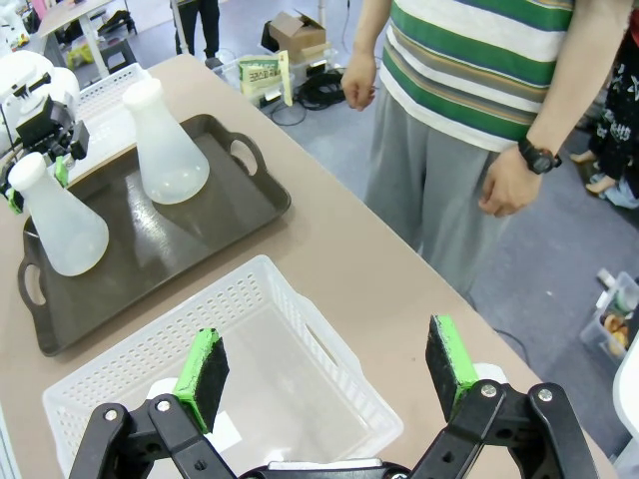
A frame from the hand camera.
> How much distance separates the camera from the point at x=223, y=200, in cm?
I'd estimate 49.7 centimetres.
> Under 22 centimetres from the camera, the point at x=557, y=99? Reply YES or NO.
NO
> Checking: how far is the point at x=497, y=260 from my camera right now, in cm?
The depth is 137.1 centimetres.
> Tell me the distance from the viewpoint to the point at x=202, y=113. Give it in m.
The point at x=202, y=113 sits about 0.629 metres away.
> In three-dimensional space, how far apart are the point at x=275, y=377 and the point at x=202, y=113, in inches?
About 19.9 inches apart.
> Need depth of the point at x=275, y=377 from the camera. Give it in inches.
The depth is 14.2 inches.
